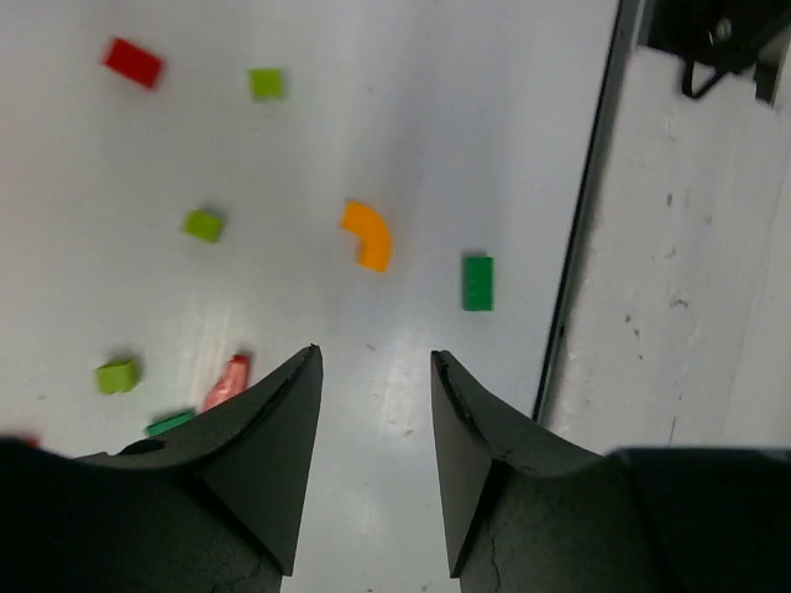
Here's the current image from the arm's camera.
- Could you work out how far sideways the hand must move to line up with the lime brick at x=202, y=225? Tell me briefly.
- 3.8in left, roughly.
- How deep is the lime brick at x=202, y=225 relative to the fingertips, in the gripper's pointing direction? Tell me briefly.
- 4.3in ahead.
